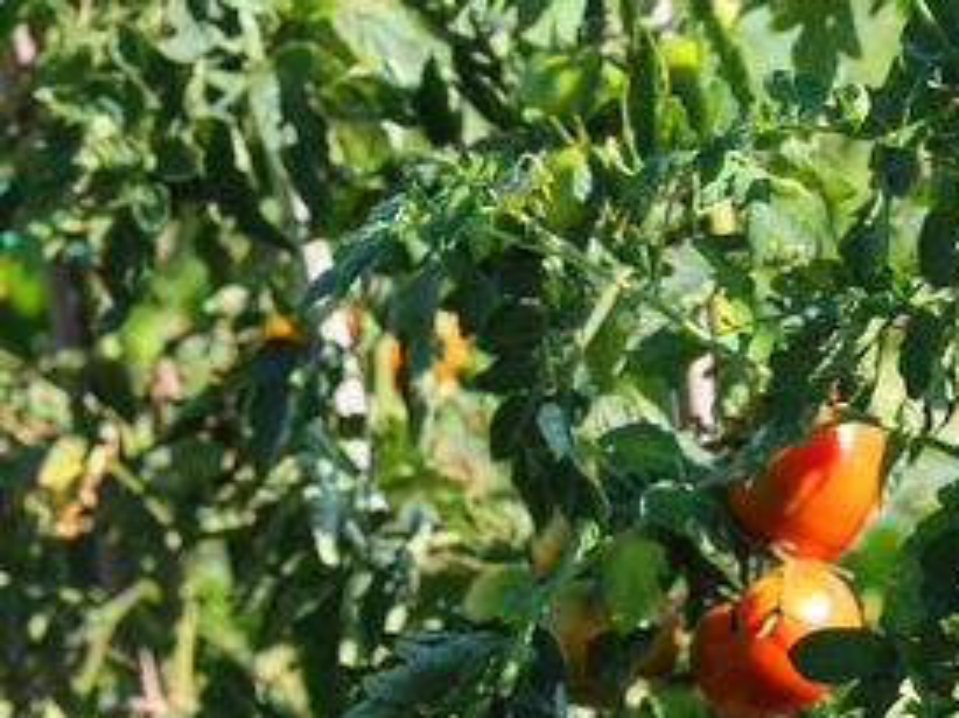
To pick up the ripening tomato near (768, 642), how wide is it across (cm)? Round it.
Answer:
7
